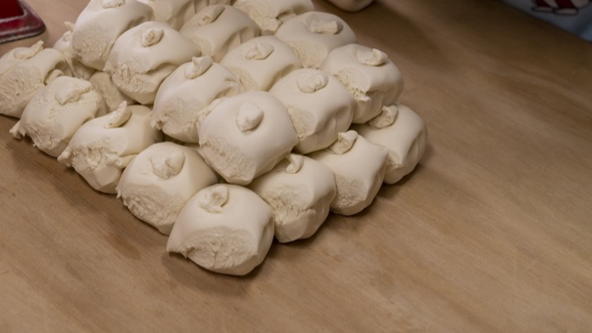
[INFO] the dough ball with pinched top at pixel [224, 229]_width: 0.078m
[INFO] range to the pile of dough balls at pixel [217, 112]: 1.018m
